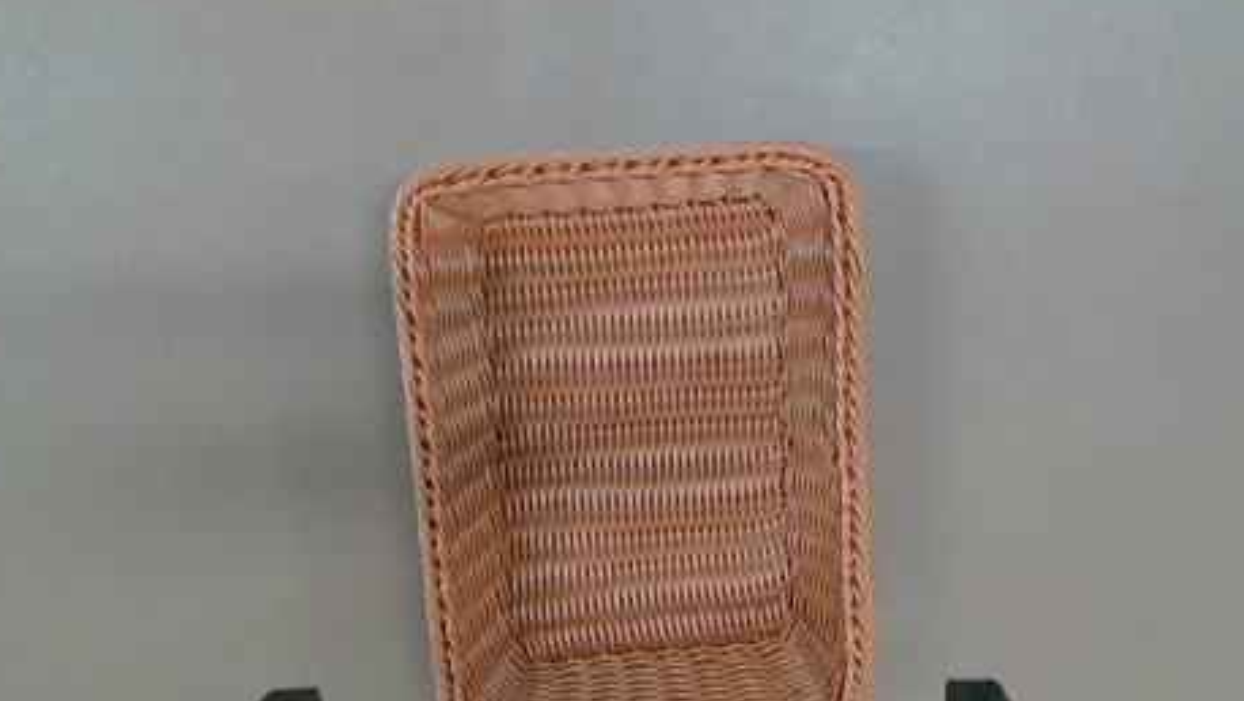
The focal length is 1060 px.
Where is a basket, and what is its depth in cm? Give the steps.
Position in the image: (634, 449)
Edges: (417, 468), (864, 437)
Apparent size = √((864 - 417)² + (468 - 437)²) = 448 px
True size ≈ 24.3 cm
Depth = focal length × true size / apparent size = 1060 × 24.3 / 448 = 57.5 cm
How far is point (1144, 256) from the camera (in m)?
0.61
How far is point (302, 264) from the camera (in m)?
0.61
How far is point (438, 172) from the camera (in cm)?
54.2
